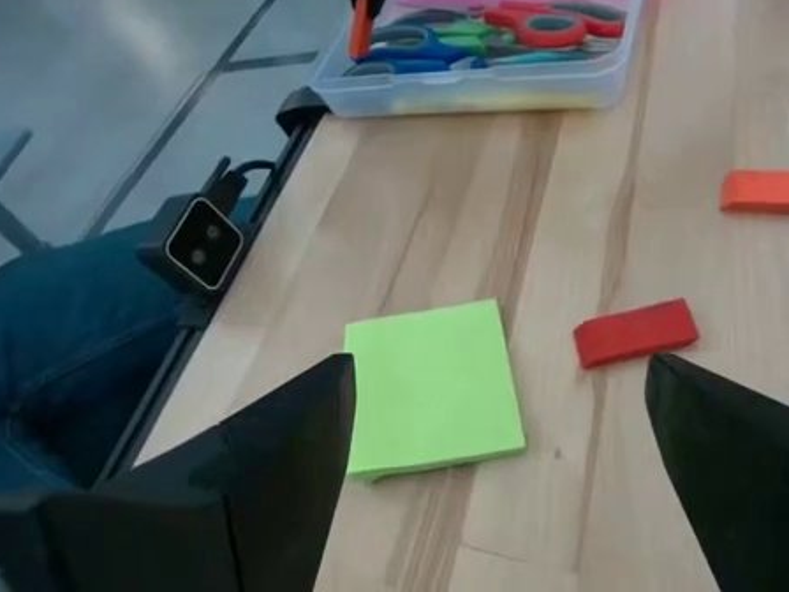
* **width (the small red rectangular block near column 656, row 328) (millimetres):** 19
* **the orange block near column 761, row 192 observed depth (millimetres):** 264
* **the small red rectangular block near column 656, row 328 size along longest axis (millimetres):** 50
